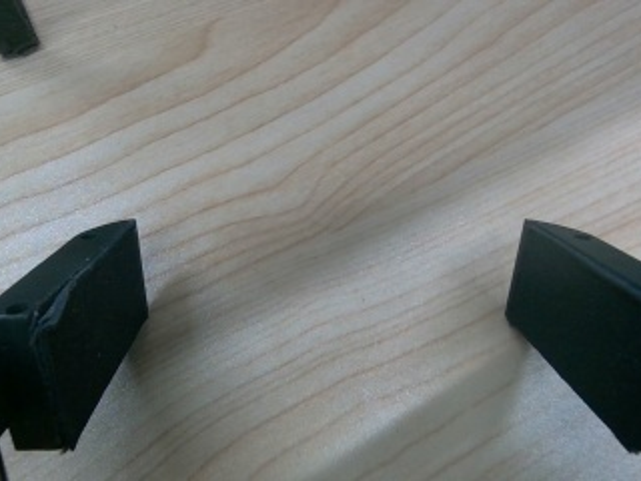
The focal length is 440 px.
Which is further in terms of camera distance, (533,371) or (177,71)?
(177,71)

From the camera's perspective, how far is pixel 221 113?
14.4 cm

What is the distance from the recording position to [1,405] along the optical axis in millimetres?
62

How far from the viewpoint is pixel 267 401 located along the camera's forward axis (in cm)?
10.4

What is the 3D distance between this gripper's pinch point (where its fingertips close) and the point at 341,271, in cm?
0.8

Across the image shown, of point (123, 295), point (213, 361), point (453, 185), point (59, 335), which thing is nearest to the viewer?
point (59, 335)

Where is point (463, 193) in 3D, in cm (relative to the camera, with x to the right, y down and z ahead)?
(4.3, -1.4, 13.6)

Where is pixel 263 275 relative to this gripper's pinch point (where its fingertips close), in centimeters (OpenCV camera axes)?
(-1.8, 0.2, 0.5)

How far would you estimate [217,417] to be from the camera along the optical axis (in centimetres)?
10.2

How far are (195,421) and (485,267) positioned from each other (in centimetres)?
8.7

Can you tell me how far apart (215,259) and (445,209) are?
0.069 metres

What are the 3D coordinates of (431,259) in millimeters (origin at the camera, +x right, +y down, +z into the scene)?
(31, 5, 125)

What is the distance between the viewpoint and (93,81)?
14.7 cm

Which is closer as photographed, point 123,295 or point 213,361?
point 123,295

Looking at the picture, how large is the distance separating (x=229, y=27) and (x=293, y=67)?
32 millimetres

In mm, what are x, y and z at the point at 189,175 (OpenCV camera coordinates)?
(-41, -20, 132)

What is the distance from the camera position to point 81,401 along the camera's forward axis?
0.229 feet

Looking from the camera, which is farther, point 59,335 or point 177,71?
point 177,71

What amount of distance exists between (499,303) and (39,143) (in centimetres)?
14.7

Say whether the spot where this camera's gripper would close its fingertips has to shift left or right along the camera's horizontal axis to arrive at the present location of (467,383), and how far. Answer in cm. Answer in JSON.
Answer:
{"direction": "right", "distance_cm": 3.5}

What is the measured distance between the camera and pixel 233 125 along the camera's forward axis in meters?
0.142

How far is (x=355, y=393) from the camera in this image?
0.107 meters

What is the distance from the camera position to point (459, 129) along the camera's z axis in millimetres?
147

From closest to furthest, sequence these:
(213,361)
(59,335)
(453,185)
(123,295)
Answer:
1. (59,335)
2. (123,295)
3. (213,361)
4. (453,185)

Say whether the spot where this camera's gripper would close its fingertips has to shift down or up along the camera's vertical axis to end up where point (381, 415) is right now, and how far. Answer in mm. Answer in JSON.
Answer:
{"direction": "down", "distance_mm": 34}

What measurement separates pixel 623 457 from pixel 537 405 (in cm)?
2.0

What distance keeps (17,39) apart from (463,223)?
16.3 centimetres
